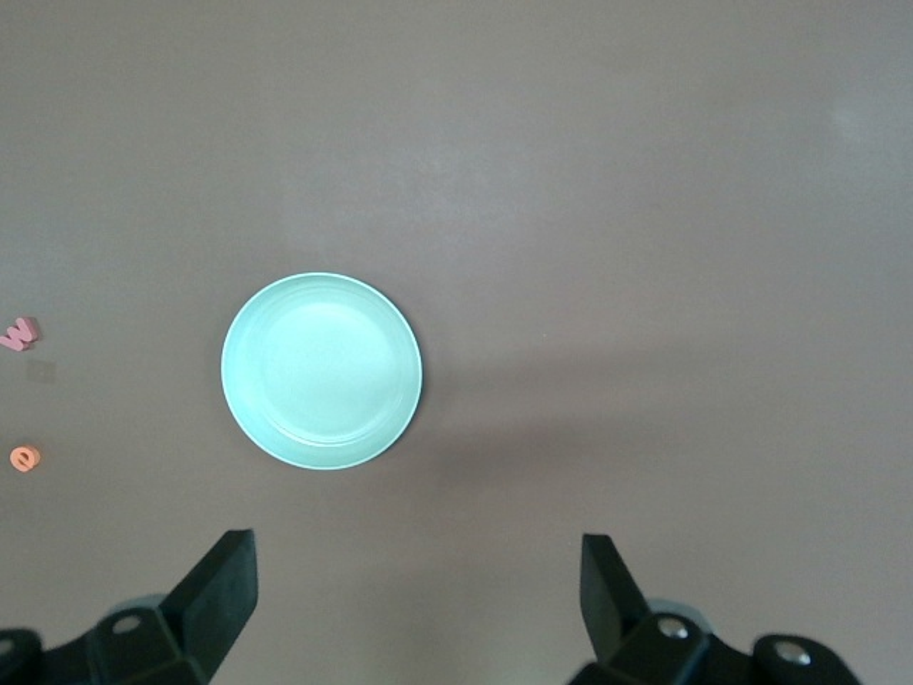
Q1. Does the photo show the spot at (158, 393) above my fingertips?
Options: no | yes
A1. yes

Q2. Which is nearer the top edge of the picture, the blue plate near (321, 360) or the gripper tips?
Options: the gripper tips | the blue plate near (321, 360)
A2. the blue plate near (321, 360)

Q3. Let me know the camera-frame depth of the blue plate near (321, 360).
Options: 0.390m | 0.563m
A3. 0.563m

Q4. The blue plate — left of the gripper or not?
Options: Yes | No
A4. Yes

